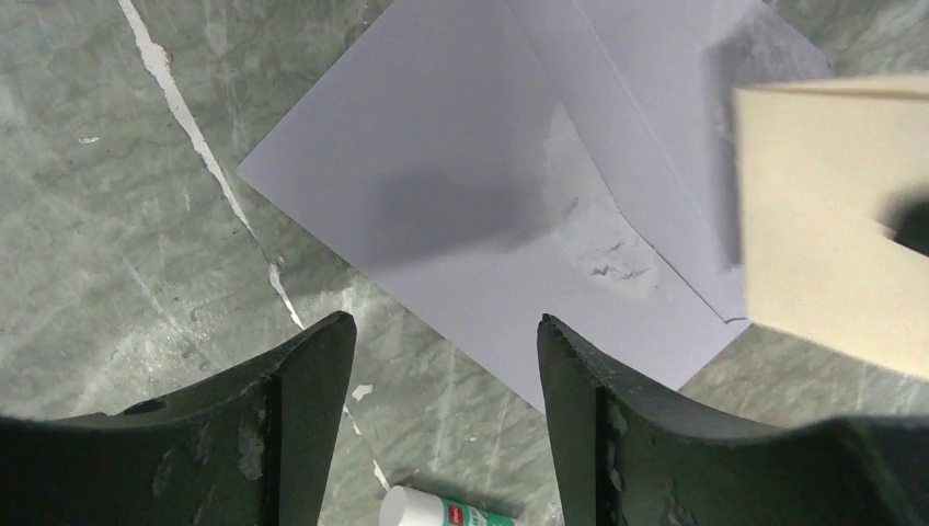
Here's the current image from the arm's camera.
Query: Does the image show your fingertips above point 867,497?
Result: yes
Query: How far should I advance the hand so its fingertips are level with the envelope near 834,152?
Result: 3.2 cm
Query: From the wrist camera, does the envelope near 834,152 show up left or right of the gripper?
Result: right
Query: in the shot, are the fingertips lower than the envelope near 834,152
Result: yes
